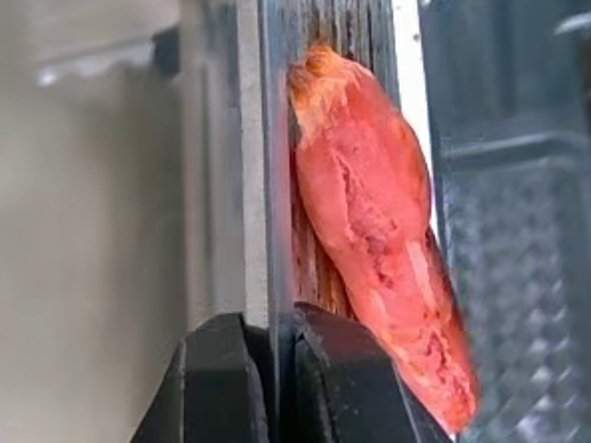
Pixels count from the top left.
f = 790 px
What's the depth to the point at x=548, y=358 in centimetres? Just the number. 36.2
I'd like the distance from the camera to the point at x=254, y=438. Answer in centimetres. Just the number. 6.6
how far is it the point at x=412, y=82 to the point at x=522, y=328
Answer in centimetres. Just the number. 20.0
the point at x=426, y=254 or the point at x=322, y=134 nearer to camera point at x=322, y=134
